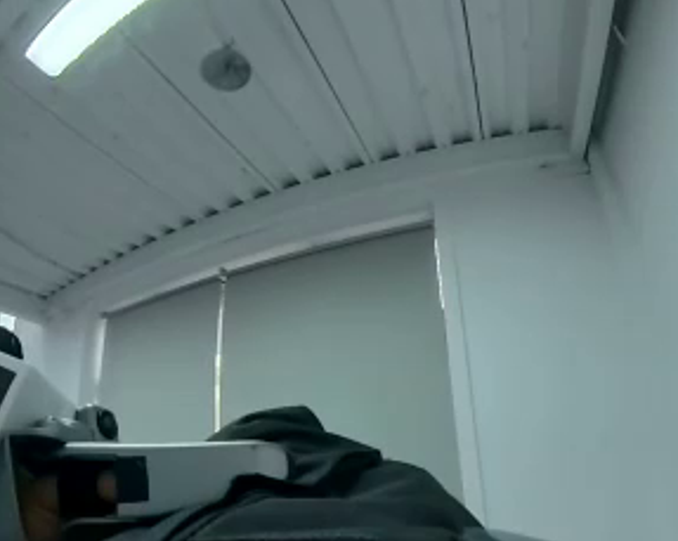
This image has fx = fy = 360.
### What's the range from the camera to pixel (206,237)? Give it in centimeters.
280.0 centimeters

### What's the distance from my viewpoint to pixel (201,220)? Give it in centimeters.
290.1 centimeters

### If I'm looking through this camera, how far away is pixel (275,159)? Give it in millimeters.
2405 millimeters

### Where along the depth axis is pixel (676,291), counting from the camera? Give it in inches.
39.6 inches

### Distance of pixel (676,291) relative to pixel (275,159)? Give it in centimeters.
234.8 centimeters

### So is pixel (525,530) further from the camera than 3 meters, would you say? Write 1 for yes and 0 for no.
0

